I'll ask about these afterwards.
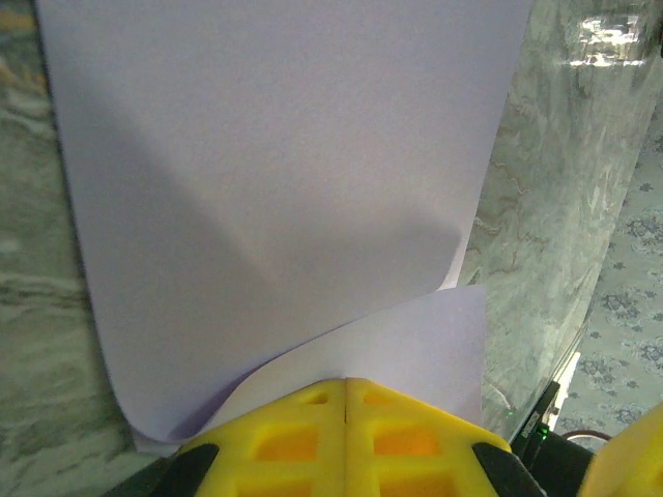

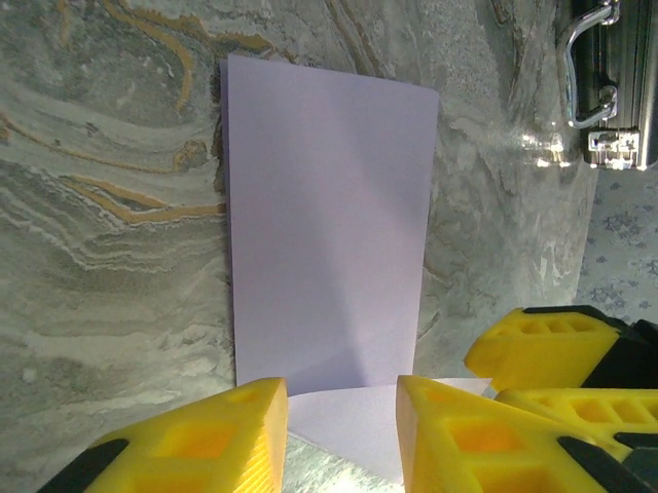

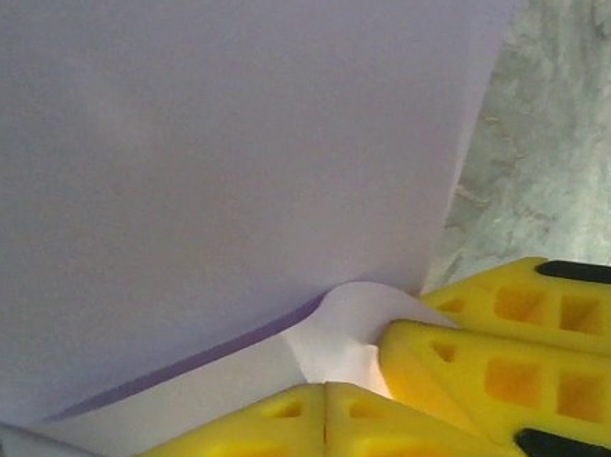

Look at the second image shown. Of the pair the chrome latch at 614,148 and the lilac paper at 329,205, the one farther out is the chrome latch.
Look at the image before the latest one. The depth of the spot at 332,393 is 0.158m.
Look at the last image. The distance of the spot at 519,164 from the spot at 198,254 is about 0.129m.
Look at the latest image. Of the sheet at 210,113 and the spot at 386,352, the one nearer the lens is the sheet at 210,113.
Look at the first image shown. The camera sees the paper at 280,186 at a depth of 0.064m.
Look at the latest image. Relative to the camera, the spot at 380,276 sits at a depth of 0.119m.
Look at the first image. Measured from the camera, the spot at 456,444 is 0.062m away.
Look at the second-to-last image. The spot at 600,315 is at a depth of 0.186m.
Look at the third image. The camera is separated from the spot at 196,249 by 0.074m.
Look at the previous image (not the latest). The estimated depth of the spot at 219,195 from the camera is 0.105m.
